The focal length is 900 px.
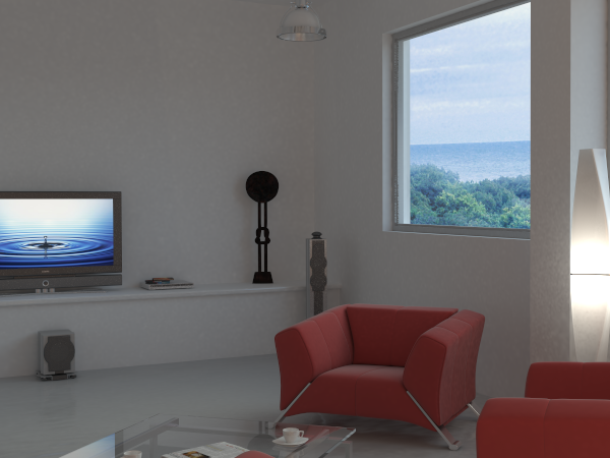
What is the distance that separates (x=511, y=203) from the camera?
6656 mm

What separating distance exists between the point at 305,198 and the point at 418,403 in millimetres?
4413

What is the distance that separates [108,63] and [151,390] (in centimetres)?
327

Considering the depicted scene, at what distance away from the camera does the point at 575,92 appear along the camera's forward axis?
18.3ft

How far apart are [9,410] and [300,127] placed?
14.0ft

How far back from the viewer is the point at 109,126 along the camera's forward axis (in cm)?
869

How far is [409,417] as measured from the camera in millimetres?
5398

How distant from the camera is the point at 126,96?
344 inches

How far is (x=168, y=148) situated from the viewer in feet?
29.3

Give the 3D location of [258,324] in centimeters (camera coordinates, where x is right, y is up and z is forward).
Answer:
(-44, -91, 872)

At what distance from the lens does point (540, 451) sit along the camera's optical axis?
11.2ft

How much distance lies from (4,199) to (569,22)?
510 centimetres

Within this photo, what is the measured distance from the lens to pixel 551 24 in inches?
225

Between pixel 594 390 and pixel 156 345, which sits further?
pixel 156 345

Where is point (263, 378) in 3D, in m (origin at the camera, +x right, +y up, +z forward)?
(-0.34, -1.24, 7.59)

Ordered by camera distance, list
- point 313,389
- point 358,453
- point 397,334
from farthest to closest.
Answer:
point 397,334 > point 313,389 > point 358,453

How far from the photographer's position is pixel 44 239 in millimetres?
8248

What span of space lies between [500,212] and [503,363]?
3.74 ft

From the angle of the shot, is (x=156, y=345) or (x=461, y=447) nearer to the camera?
(x=461, y=447)

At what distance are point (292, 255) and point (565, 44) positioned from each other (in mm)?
4532

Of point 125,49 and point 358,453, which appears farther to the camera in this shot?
point 125,49

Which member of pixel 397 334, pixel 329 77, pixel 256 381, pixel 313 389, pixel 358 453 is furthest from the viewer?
pixel 329 77

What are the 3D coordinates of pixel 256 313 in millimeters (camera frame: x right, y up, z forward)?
(-459, -813, 8708)
